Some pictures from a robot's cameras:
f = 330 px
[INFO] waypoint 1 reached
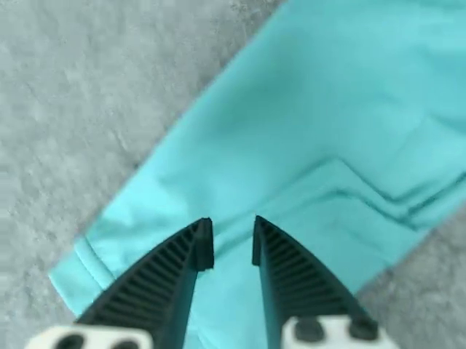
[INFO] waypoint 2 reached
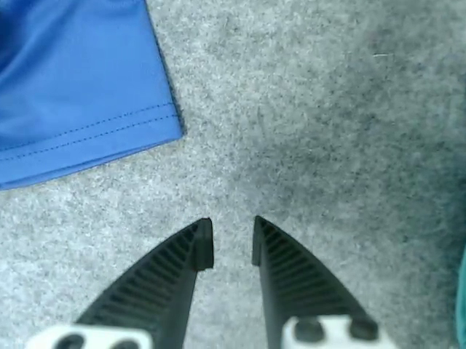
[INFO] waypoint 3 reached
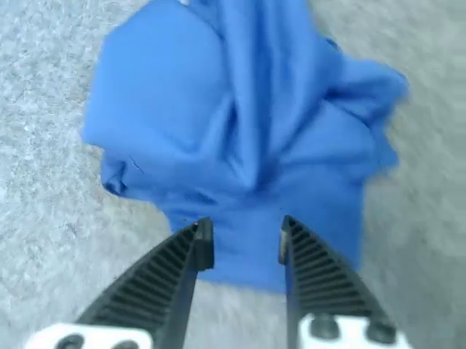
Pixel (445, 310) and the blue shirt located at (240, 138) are 15.6cm apart.
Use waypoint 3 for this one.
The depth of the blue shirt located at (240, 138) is 17.4cm.
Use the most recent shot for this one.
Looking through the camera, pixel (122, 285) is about 9.2cm away.
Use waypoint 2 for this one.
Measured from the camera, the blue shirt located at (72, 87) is 15.7cm away.
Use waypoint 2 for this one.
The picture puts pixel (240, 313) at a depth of 17.3cm.
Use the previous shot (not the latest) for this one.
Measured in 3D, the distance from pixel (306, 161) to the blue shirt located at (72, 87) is 11.7cm.
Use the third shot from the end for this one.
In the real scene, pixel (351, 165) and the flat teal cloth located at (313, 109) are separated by 3.9cm, point to point.
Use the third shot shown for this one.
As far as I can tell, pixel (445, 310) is 19.1cm from the camera.
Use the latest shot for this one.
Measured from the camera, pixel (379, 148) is 19.4cm away.
